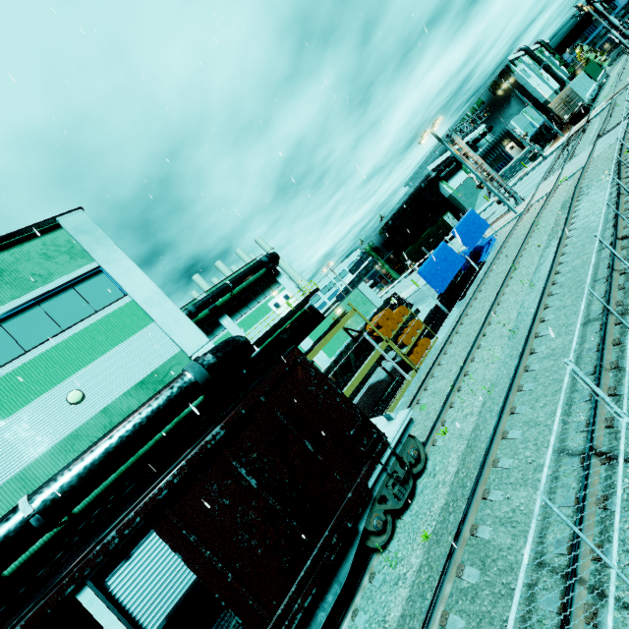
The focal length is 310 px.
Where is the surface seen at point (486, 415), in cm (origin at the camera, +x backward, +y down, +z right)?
(-850, 272, 466)

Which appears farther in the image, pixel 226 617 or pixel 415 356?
pixel 415 356

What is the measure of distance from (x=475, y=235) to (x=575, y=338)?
20.3 meters

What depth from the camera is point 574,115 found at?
3981 cm

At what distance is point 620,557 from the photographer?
4.05 meters

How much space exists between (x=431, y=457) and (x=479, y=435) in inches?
57.8

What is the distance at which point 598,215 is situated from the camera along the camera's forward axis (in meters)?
12.8

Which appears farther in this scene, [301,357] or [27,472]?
[27,472]

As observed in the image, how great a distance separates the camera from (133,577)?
29.7 ft

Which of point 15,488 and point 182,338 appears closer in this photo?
point 15,488

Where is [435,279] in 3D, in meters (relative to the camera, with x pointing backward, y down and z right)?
(-18.78, -2.08, 7.25)

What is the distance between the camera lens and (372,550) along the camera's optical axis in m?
7.35

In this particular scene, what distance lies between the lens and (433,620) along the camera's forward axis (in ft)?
16.9

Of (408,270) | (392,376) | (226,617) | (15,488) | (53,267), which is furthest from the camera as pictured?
(408,270)

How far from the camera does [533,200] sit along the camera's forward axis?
79.9 feet

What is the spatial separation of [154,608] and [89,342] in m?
8.33

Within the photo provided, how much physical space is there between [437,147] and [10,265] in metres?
84.5

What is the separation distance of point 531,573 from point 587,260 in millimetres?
10160

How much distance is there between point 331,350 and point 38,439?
17.4 m

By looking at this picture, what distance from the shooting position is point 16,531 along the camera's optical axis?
7.31 m

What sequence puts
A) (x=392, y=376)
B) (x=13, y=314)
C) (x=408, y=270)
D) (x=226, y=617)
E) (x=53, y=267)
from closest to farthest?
(x=226, y=617), (x=13, y=314), (x=53, y=267), (x=392, y=376), (x=408, y=270)

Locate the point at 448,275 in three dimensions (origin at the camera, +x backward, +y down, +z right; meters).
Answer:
(-19.44, -2.40, 8.29)

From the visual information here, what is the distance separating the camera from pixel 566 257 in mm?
12094
